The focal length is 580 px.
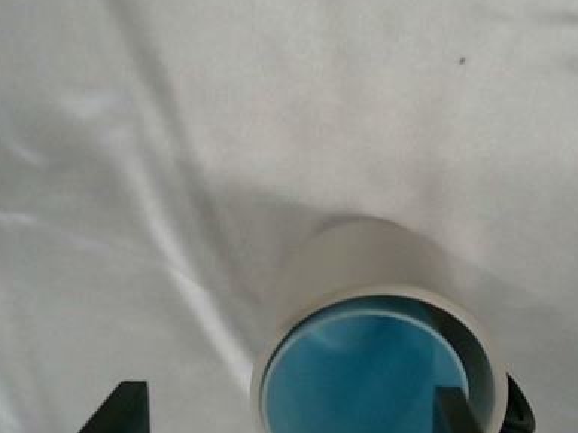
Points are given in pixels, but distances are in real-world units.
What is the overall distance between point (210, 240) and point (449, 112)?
128mm

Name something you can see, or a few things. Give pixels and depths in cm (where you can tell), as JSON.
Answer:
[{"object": "white mug", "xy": [361, 287], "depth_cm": 19.9}, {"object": "blue cup", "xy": [364, 395]}]

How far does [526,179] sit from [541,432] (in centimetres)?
14.4

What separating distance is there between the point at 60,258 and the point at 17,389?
0.271 ft

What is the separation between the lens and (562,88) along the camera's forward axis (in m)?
0.25

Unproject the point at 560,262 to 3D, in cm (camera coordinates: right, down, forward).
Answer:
(13.4, 2.3, 27.6)

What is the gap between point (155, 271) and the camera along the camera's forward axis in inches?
11.49

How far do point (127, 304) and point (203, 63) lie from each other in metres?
0.13

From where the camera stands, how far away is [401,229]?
275 mm

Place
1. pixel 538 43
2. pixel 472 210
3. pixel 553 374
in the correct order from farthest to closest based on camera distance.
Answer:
pixel 553 374, pixel 472 210, pixel 538 43

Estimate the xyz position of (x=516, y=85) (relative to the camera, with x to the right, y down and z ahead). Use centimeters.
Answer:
(10.2, -5.9, 25.2)

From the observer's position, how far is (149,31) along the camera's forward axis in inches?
10.10

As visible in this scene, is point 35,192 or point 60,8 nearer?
point 60,8

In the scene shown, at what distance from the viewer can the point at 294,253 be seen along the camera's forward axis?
283 millimetres

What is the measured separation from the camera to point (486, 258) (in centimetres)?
27.8

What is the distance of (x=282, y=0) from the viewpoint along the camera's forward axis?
24.8cm

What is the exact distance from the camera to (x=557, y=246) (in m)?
0.27

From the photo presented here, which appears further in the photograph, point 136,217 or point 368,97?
point 136,217
